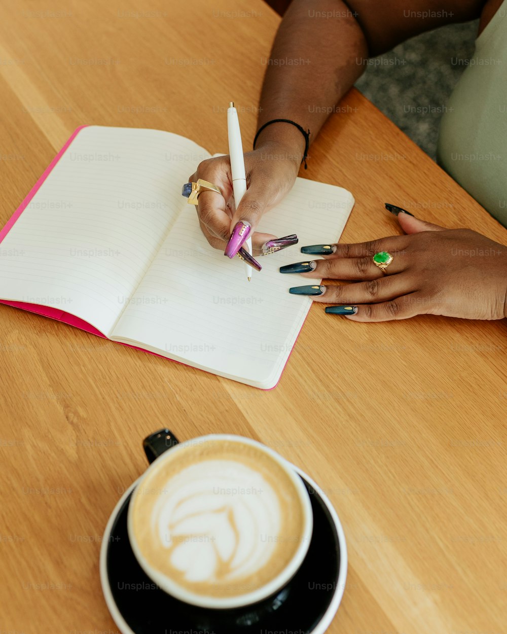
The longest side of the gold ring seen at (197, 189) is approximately 2.7 cm.
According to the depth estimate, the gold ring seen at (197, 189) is 59.5 cm from the camera.
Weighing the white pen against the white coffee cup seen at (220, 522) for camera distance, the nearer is the white coffee cup.
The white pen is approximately 0.9 cm in width.
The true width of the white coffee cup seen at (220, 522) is 9.9 cm.
